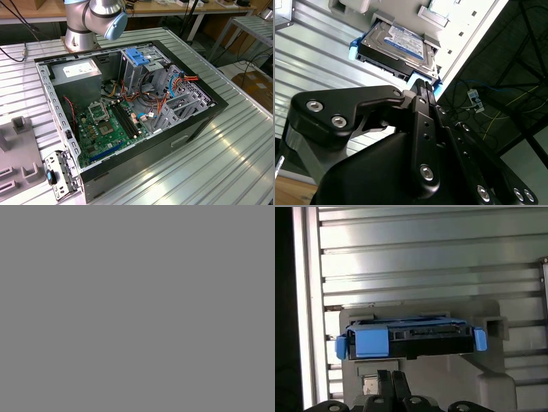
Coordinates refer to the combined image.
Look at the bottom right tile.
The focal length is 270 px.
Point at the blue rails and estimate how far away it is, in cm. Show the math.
Location: (372, 342)
Edge pixels: (336, 343), (485, 332)
Apparent size = sqrt((485 - 336)^2 + (343 - 332)^2) = 149 px
True size: about 11.5 cm
Depth = focal length * true size / apparent size = 270 * 11.5 / 149 = 20.8 cm
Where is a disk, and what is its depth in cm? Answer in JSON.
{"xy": [411, 344], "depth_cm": 21.5}
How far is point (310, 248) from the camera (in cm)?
37.8
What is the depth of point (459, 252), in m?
0.38
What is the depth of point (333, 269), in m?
0.38
